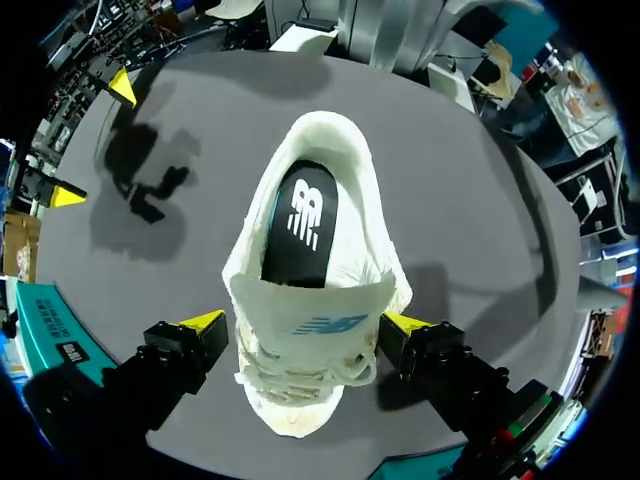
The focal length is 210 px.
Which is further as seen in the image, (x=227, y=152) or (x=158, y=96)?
(x=158, y=96)

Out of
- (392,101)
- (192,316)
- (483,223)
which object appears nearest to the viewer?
(192,316)

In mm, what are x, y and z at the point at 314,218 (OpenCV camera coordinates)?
(2, -17, 179)

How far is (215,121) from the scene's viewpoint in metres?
0.245

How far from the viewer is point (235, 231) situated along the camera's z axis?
0.728 ft

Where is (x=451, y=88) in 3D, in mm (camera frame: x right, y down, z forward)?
(554, -597, 539)

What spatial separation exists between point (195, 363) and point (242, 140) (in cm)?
25.1

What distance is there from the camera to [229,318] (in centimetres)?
20.7

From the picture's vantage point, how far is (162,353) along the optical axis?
0.057 meters

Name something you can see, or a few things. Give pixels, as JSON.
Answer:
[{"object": "tongue", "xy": [311, 311]}, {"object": "black insole", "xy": [300, 230]}]

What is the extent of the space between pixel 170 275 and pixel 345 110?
0.310m

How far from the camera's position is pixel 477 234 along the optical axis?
0.225 m

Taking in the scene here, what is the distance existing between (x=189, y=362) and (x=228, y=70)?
0.413 meters

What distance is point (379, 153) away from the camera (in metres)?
0.239

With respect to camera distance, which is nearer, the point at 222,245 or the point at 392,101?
the point at 222,245

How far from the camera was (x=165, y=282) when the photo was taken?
210mm

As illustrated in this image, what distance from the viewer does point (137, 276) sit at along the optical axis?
21.0 cm

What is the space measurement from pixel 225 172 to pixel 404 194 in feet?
0.709
